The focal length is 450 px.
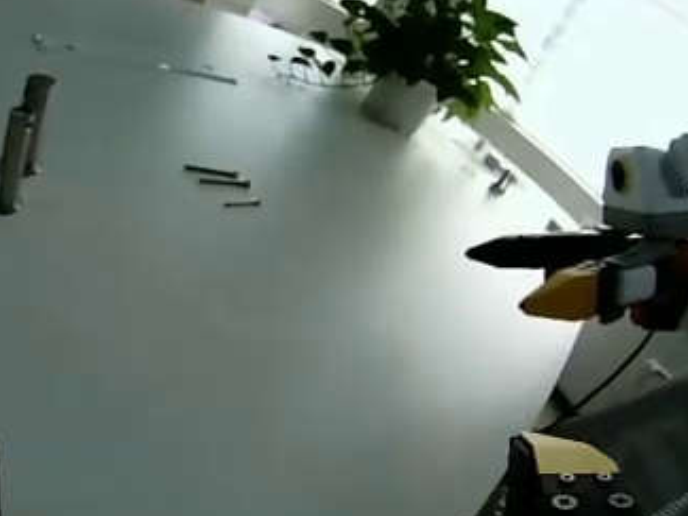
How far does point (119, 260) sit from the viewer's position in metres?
0.234

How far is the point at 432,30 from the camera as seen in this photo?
0.826 metres

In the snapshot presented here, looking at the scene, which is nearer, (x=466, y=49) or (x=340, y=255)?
(x=340, y=255)

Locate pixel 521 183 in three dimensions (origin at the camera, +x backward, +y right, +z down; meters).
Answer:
(-1.560, 0.663, -0.263)

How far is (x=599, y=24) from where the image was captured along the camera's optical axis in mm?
2029

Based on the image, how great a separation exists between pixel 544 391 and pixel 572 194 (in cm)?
221.2

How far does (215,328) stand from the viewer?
242 mm

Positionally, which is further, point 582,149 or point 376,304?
point 582,149

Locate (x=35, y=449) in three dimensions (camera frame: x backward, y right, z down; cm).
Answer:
(-13.2, -11.5, 7.7)

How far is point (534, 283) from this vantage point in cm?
68.1

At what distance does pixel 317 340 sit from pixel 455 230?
400 millimetres

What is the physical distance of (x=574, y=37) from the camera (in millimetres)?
2140

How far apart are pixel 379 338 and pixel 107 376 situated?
7.73 inches

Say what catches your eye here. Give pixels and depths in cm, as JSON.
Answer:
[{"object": "metal pins", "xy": [13, 139], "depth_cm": 18.1}]

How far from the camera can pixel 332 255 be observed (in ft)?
1.235

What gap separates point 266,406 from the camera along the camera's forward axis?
0.728ft

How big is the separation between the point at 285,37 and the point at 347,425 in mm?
1250

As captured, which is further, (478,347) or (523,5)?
(523,5)
